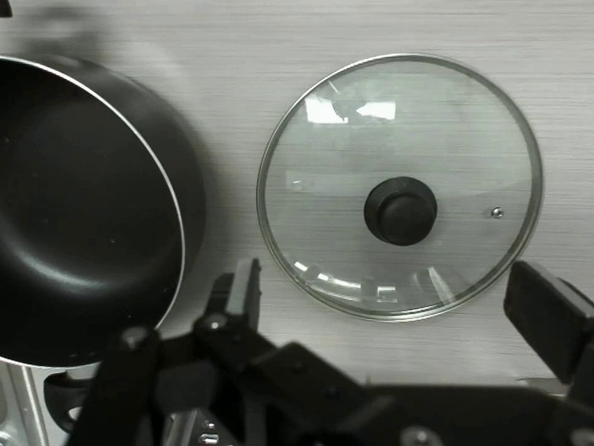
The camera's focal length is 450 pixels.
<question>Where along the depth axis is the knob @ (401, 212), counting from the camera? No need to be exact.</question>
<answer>It's about 36 centimeters away.</answer>
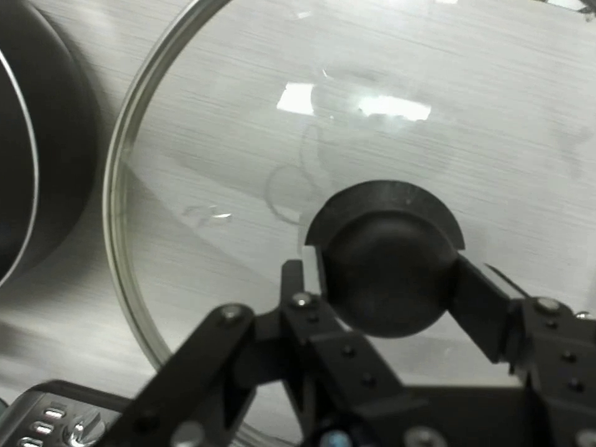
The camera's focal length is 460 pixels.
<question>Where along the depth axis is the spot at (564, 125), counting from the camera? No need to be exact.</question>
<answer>It's about 33 centimeters away.</answer>
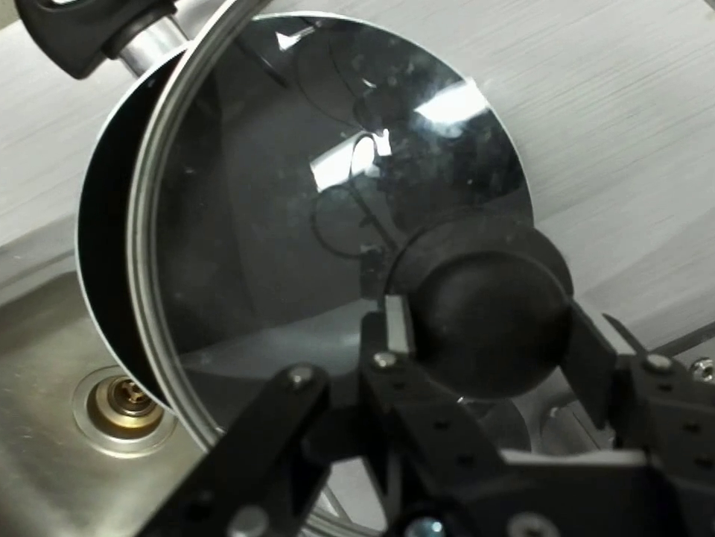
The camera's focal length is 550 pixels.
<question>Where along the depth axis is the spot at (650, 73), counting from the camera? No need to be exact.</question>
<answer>It's about 37 centimeters away.</answer>
